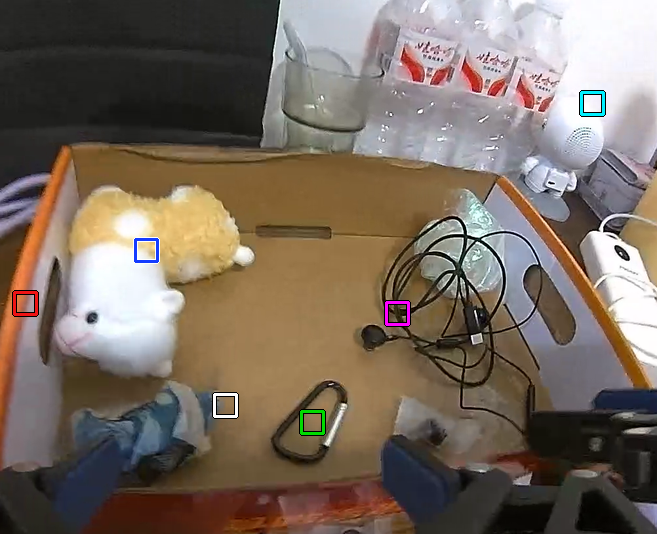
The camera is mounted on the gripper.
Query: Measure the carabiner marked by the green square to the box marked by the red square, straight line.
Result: About 156 millimetres.
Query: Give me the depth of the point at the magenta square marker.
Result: About 315 millimetres.
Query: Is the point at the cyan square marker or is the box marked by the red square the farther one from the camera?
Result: The point at the cyan square marker.
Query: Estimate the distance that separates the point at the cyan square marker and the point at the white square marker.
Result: About 536 millimetres.
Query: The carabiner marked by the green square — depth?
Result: About 250 millimetres.
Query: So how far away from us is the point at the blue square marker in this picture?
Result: About 253 millimetres.
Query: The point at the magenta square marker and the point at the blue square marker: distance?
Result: About 161 millimetres.
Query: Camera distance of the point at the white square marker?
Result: About 244 millimetres.
